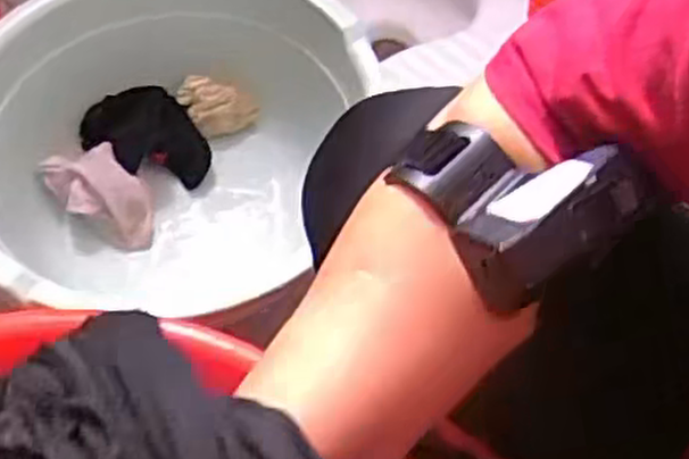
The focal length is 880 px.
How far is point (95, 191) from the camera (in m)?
0.808
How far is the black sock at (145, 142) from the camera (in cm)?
88.2
